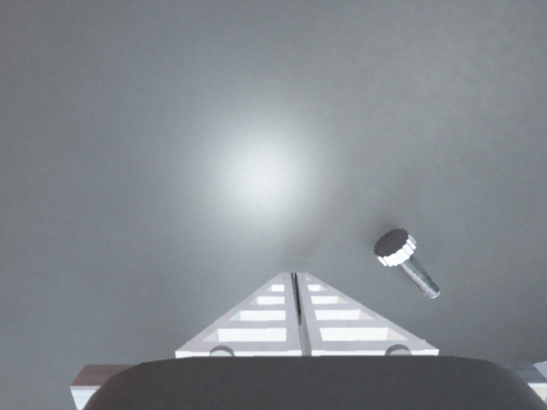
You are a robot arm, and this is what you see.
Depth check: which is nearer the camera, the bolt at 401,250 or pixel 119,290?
It looks like the bolt at 401,250 is nearer.

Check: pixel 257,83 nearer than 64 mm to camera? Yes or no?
No

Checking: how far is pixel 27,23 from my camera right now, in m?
0.092 m from the camera.

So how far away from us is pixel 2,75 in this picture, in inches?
Approximately 3.8 in.

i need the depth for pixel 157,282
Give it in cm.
That's 12.1 cm.

